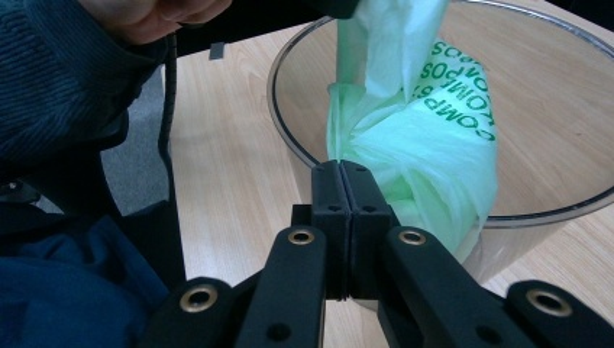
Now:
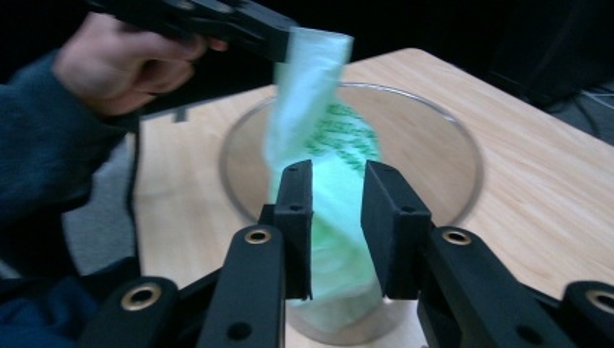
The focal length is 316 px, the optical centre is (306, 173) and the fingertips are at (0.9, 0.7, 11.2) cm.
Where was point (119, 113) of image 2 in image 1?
[145, 42]
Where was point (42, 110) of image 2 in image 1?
[57, 32]
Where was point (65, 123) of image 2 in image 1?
[85, 49]
